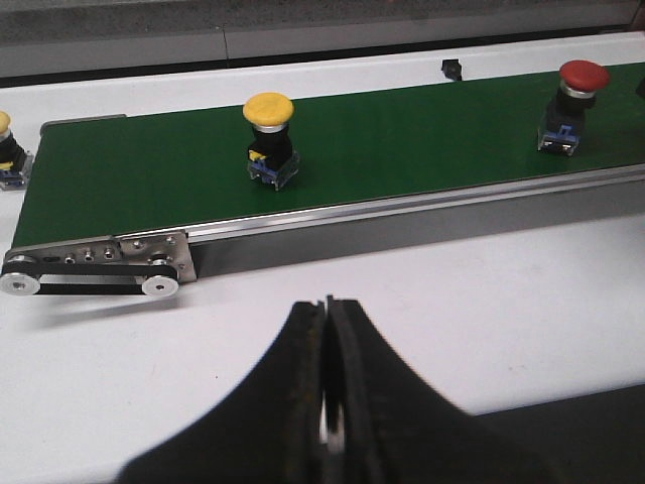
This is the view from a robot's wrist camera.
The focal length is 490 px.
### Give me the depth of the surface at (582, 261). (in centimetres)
about 45.2 centimetres

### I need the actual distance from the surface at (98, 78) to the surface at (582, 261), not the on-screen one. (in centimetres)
about 60.0 centimetres

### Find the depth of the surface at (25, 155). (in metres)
about 0.506 metres

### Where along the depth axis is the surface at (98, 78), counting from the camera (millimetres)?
about 641 millimetres

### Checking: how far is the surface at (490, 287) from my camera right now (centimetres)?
about 43.4 centimetres

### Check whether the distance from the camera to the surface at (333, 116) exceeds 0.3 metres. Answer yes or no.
yes

